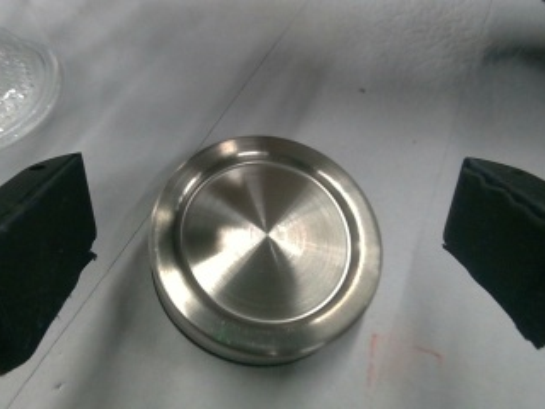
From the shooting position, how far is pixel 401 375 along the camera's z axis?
4.69 inches

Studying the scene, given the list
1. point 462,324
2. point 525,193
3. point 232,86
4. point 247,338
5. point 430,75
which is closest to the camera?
point 525,193

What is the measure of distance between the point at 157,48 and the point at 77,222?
0.377 feet

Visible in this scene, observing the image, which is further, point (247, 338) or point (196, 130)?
point (196, 130)

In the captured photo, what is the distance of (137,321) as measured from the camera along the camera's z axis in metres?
0.111

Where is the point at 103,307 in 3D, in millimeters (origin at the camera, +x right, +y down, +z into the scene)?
(-53, 32, 111)

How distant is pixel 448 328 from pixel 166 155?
118 millimetres

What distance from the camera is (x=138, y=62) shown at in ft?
0.519

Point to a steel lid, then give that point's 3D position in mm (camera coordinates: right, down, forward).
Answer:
(266, 249), at (-2, 14, 111)

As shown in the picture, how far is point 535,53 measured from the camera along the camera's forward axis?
213 millimetres

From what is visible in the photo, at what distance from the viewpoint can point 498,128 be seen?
7.09 inches

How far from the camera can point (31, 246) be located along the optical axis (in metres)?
0.063

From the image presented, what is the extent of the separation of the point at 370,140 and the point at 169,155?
0.085 metres

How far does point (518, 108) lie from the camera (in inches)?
7.46

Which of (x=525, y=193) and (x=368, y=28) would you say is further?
(x=368, y=28)

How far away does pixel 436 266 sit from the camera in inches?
5.50

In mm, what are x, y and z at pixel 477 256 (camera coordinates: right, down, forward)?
(44, 11, 83)

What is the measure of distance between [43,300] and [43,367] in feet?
0.167
